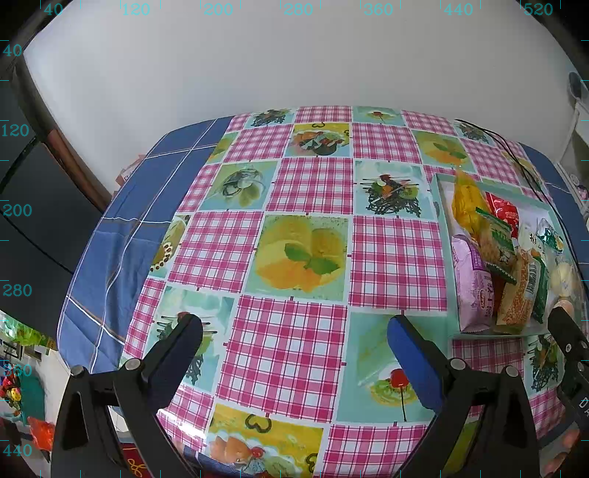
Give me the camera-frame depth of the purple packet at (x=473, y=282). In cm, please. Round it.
Along the camera's viewing axis, the purple packet at (x=473, y=282) is 16 cm out.
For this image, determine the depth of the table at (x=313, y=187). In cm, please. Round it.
The distance from the camera to the table at (x=313, y=187) is 33 cm.
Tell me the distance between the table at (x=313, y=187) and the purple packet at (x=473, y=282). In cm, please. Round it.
Straight-line distance, the table at (x=313, y=187) to the purple packet at (x=473, y=282): 25 cm.
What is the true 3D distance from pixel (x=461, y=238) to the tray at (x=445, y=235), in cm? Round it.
The real-world distance between pixel (x=461, y=238) and the tray at (x=445, y=235) is approximately 4 cm.
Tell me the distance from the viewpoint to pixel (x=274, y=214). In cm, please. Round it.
Measured from the camera, pixel (x=274, y=214) is 31 cm away.
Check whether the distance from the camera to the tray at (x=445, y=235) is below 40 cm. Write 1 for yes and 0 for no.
1
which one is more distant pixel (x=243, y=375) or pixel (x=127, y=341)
Checking pixel (x=243, y=375) against pixel (x=127, y=341), the farther from the camera turns out to be pixel (x=127, y=341).
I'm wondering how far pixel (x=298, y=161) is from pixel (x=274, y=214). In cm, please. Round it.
Going straight from pixel (x=274, y=214) to pixel (x=298, y=161) covers 12 cm.
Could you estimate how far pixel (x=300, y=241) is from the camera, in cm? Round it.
The estimated depth of pixel (x=300, y=241) from the camera is 28 cm.
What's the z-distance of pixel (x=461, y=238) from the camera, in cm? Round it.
From the lens, pixel (x=461, y=238) is about 18 cm away.
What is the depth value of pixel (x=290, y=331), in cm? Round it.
The distance from the camera to pixel (x=290, y=331) is 22 cm.
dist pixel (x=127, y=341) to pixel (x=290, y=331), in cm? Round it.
The Euclidean distance from pixel (x=127, y=341) to pixel (x=290, y=331) measures 24 cm.
